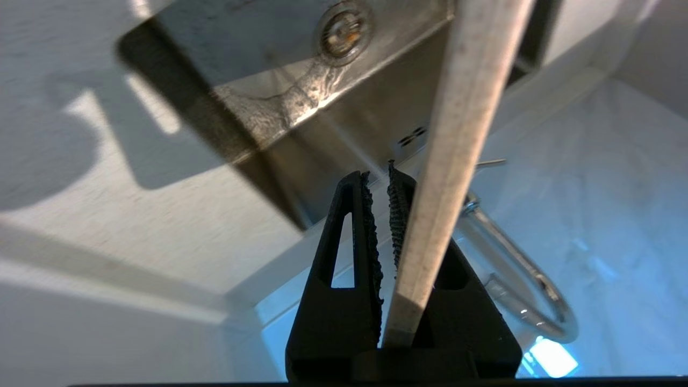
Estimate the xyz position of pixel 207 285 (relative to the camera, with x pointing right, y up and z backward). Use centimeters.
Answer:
(-19.9, -13.6, -50.6)

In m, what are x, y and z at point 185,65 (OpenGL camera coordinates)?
(-0.221, 0.180, -0.483)

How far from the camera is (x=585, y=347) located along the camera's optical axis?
50.1cm

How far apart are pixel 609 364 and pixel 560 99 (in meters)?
0.476

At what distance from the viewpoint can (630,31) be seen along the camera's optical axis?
0.604 metres

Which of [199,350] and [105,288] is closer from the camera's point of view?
[105,288]

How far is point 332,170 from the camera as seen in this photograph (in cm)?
62.3

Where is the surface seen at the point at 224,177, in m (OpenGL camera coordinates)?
(-0.129, 0.018, -0.377)

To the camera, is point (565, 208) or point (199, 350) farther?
point (565, 208)

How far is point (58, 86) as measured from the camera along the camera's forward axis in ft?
0.770

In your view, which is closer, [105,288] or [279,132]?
[105,288]

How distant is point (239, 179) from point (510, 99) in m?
0.495

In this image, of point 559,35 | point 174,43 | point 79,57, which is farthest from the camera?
point 559,35

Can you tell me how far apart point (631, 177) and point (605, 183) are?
1.70 inches

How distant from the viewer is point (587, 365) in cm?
49.0

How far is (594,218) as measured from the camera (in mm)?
575

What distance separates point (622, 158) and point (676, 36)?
0.208m

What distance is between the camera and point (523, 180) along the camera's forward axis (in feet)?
2.072

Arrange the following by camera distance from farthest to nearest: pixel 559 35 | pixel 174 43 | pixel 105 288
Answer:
pixel 559 35 → pixel 174 43 → pixel 105 288

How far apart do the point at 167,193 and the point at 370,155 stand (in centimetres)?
35.9

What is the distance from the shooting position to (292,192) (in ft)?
2.029

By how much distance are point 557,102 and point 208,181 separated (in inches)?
26.42

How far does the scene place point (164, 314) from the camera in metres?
0.432
